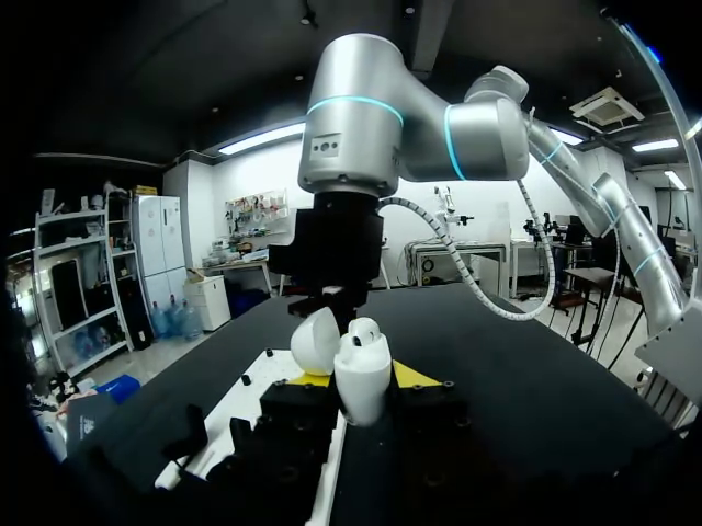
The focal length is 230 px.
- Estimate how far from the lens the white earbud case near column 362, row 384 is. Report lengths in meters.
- about 0.103 meters
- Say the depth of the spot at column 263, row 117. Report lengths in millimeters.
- about 2467 millimeters
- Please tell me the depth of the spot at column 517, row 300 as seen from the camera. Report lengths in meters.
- about 2.553 meters
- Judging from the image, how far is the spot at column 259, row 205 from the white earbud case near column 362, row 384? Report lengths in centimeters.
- about 357.4 centimeters
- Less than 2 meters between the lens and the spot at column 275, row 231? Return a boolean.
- false
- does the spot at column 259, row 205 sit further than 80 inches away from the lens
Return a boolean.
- true
